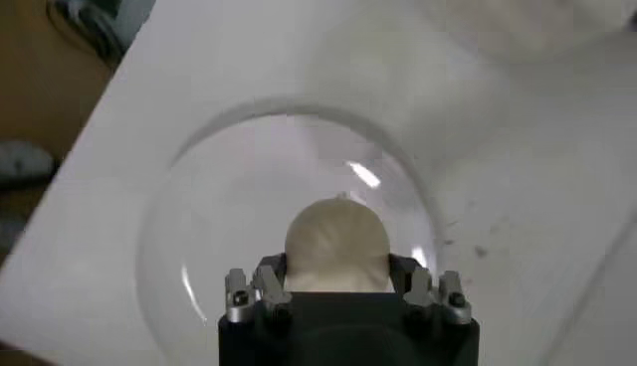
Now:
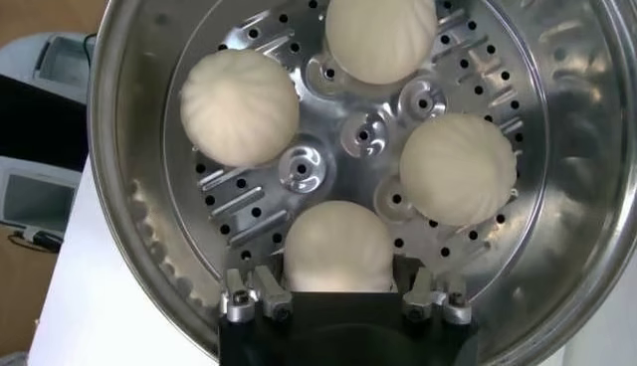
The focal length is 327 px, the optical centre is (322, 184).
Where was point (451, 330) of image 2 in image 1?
on the gripper
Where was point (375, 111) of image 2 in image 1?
out of view
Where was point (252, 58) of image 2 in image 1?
out of view
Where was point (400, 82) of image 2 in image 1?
out of view
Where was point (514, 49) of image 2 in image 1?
out of view
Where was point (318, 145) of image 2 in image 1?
out of view
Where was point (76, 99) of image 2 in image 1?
out of view
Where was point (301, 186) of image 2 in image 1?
out of view
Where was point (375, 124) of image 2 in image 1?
out of view
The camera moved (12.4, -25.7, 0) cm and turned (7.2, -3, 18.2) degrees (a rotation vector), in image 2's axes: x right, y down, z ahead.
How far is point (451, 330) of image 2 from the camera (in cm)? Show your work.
Same point in image 1: it moves with the camera, so can't triangulate
Estimated depth ~ 14.0 cm
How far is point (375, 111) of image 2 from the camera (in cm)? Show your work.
Same point in image 1: out of view, so can't triangulate
Estimated depth ~ 23.9 cm
